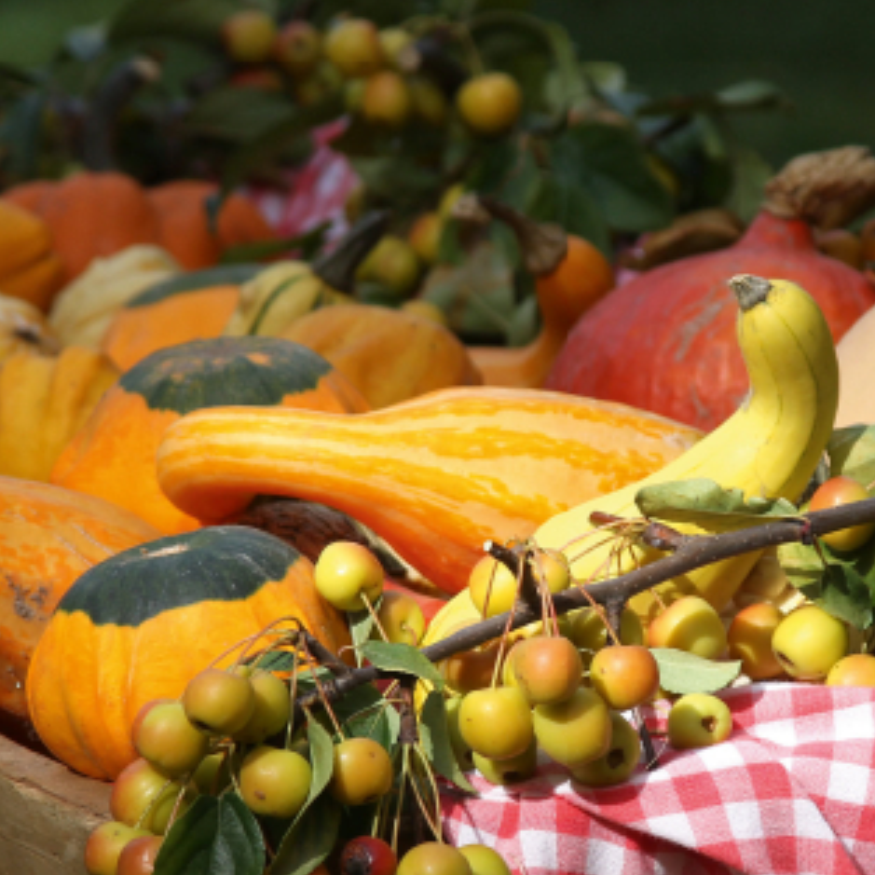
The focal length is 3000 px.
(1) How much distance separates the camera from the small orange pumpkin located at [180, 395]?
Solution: 45.1 in
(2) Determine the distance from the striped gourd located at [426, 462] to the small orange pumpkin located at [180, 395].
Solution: 5.0 in
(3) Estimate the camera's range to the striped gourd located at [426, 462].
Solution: 42.1 in
